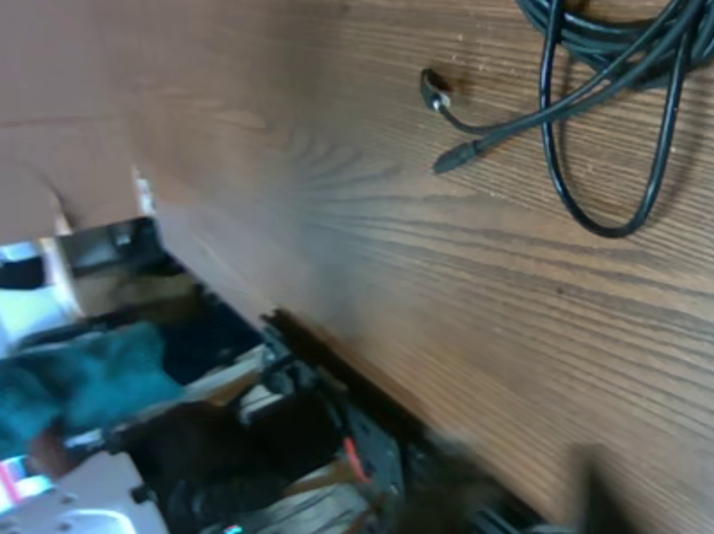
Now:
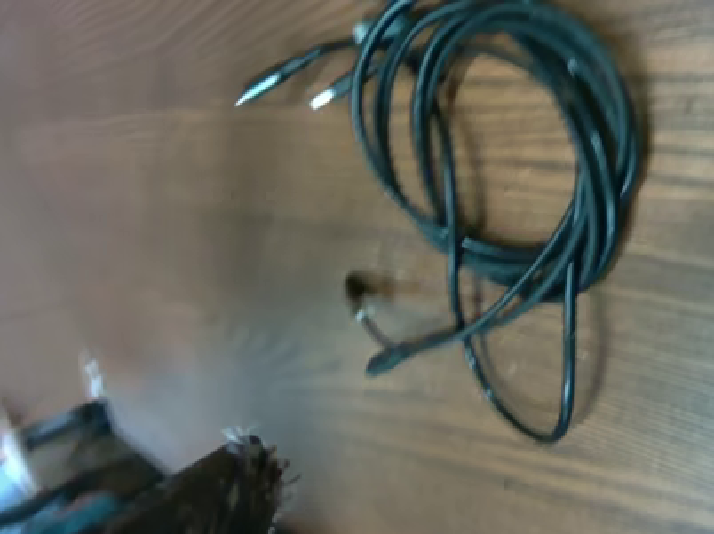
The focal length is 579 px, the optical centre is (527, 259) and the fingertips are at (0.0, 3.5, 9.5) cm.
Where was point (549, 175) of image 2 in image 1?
out of view
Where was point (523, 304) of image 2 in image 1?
[614, 85]
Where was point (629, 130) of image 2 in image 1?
out of view
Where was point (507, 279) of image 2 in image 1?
[603, 58]
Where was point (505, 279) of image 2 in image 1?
[601, 58]
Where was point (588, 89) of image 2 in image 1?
out of view
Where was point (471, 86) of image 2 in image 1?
out of view
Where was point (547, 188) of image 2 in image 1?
out of view
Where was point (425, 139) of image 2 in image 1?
out of view
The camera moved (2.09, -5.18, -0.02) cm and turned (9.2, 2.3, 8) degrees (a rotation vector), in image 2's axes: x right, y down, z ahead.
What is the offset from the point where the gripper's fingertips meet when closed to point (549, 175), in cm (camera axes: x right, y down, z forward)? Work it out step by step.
Match in image 1: out of view, so can't triangulate
Depth ≈ 21.8 cm
Right of the camera = (x − centre x) × depth ÷ focal length = (549 − 527) × 21.8 ÷ 579 = 0.8 cm
Down from the camera = (y − centre y) × depth ÷ focal length = (175 − 259) × 21.8 ÷ 579 = -3.2 cm
Offset = (right, down, depth) − fingertips = (0.8, -3.2, 21.8) − (0.0, 3.5, 9.5) = (0.8, -6.7, 12.3) cm
Would closing now pinch that exact spot? no
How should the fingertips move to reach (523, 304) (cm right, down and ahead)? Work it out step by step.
Match in image 1: (614, 85)
Lens distortion: small
Without the rotation = (614, 85) rotated by (-9.2, -2.3, -8) degrees = (570, 174)
Parallax in y = 174 − 304 = -130 px
Pixels from centre = 174 − 259 = -85 px
Depth = (focal length × move down − pixels from centre × move ahead) ÷ parallax = (579 × (-5.18) − (-85) × (-0.02)) ÷ (-130) = (-2999.22 − 1.7) ÷ (-130) = -3000.92 ÷ (-130) = 23.1 cm
Right of the camera = (x − centre x) × depth ÷ focal length = (523 − 527) × 23.1 ÷ 579 = -0.2 cm
Down from the camera = (y − centre y) × depth ÷ focal length = (304 − 259) × 23.1 ÷ 579 = 1.8 cm
Offset = (right, down, depth) − fingertips = (-0.2, 1.8, 23.1) − (0.0, 3.5, 9.5) = (-0.2, -1.7, 13.6) cm
Would closing now pinch that exact spot? no
